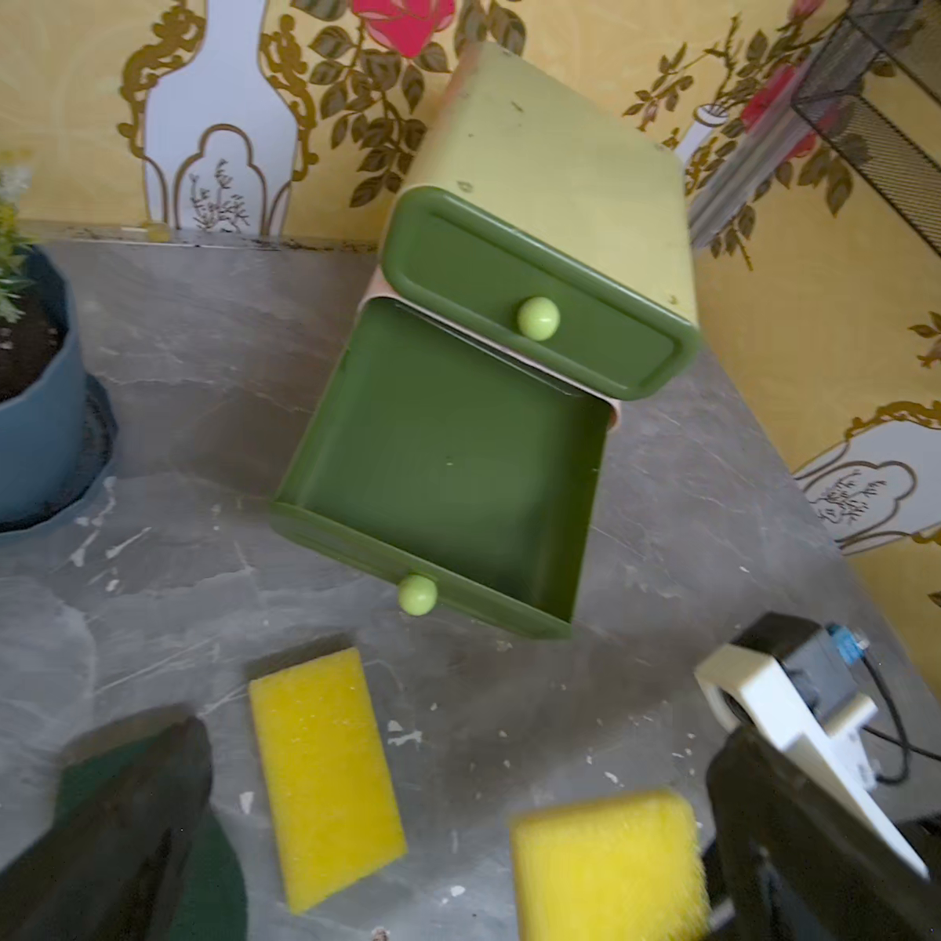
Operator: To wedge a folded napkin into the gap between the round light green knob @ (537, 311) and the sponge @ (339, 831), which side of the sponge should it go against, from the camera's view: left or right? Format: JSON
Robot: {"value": "right"}
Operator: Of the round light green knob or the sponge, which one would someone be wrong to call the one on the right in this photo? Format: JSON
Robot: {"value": "the sponge"}
